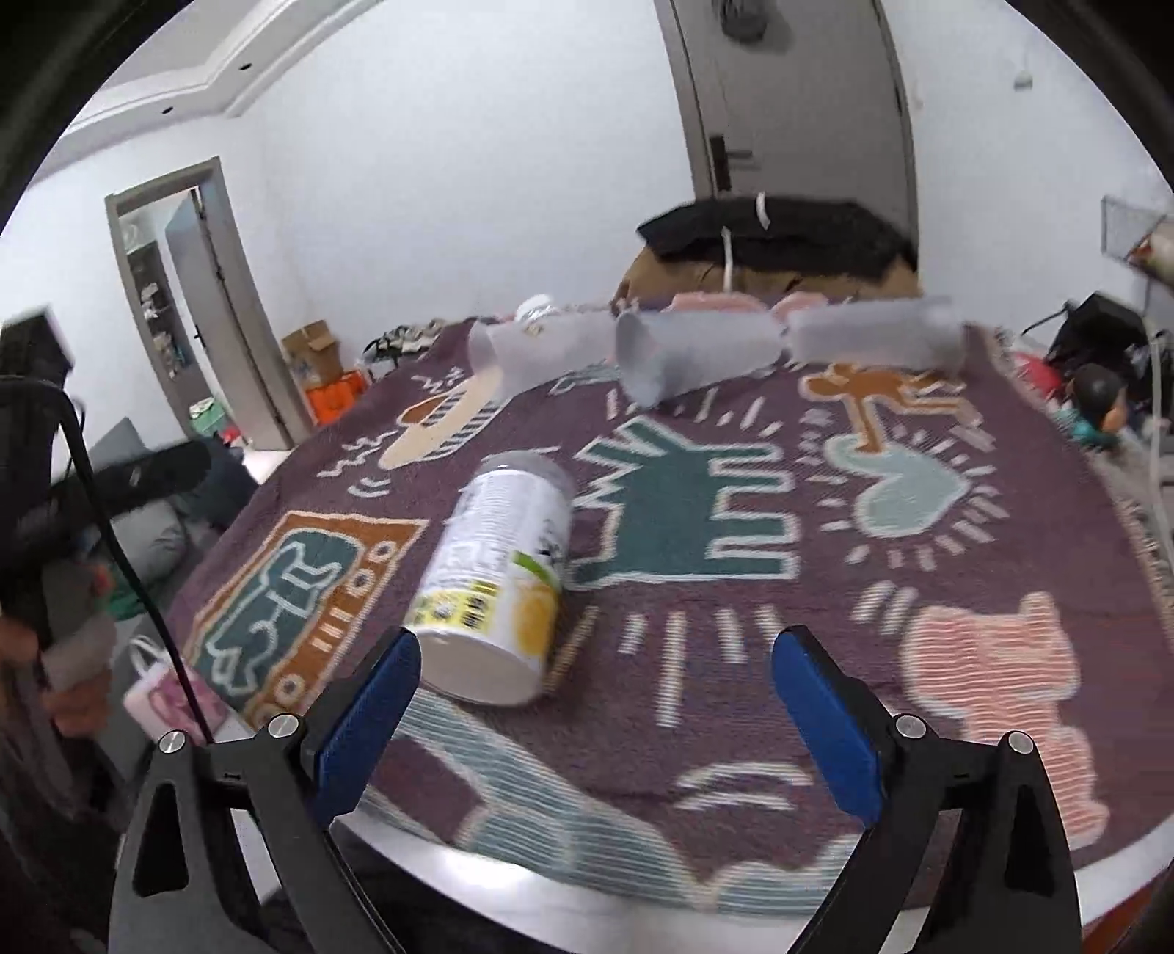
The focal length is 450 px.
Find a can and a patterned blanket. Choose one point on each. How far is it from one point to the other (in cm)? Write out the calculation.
Can: at (483, 610), depth: about 16.4 cm
Patterned blanket: at (952, 548), depth: about 19.8 cm
Gap in the image plane: about 24.7 cm
Depth gap = 19.8 - 16.4 = 3.4 cm
Distance = sqrt(gap in the image plane^2 + depth gap^2) = sqrt(24.7^2 + 3.4^2) = 24.9 cm
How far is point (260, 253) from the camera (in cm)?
186.4
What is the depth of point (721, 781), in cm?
14.6
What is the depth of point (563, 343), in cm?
43.8
